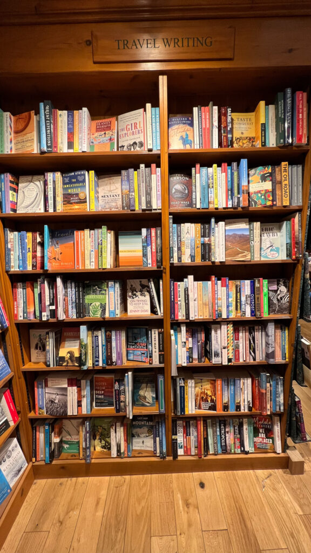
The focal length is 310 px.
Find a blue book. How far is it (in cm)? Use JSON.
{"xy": [42, 128], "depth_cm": 146.6}
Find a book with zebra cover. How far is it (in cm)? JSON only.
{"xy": [278, 296], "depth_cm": 160.2}
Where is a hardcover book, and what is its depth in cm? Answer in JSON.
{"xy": [237, 240], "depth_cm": 155.8}
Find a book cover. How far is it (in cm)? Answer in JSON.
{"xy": [24, 133], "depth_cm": 150.9}
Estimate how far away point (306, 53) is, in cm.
138.9
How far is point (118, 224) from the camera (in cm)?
172.4
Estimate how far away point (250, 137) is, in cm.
154.6
